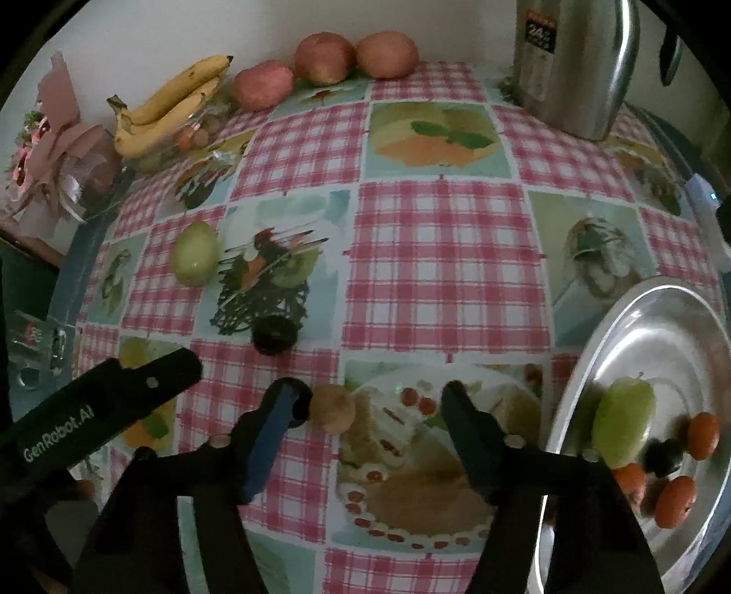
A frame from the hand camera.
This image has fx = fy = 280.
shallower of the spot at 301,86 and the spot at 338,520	The spot at 338,520.
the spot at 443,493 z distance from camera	12.5 centimetres.
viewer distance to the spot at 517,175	17.2 centimetres.
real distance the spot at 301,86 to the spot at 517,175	29.9 centimetres.
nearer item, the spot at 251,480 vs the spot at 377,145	The spot at 251,480.
